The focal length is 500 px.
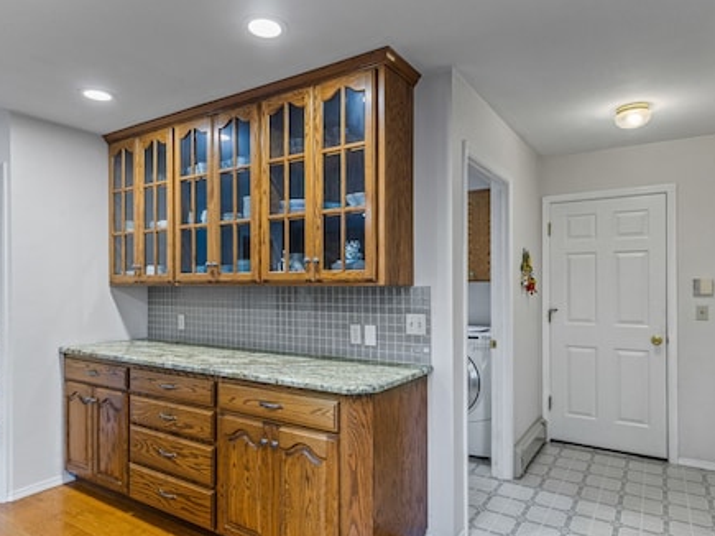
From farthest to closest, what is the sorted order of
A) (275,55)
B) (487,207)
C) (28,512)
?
(487,207) > (28,512) > (275,55)

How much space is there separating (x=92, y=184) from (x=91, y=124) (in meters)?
0.41

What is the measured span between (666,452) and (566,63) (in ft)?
9.31

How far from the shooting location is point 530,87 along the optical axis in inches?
105

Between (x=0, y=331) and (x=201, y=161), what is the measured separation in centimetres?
156

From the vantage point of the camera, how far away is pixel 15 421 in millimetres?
2939

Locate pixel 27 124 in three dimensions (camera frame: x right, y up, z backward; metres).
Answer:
(-2.00, 0.86, -3.07)

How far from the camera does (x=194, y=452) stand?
242 cm

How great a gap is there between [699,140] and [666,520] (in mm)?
2489

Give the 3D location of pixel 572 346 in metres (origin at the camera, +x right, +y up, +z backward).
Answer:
(1.69, -0.62, -3.87)

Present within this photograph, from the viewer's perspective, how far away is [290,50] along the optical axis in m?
2.23

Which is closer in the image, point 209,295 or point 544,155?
point 209,295

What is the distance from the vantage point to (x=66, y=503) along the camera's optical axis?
2.84 meters

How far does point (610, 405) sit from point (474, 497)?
1.49m

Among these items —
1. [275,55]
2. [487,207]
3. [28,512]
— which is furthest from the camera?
[487,207]

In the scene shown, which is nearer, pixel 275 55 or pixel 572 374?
pixel 275 55

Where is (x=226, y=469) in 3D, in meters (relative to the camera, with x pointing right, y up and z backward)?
(-0.62, -0.95, -2.30)

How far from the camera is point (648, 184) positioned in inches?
143

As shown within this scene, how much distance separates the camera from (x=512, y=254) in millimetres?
3268

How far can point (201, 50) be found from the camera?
2.23 m

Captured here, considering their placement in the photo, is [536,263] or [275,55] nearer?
[275,55]

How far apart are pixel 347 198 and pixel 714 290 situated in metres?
2.75

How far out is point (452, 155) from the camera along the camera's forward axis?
2.41 m
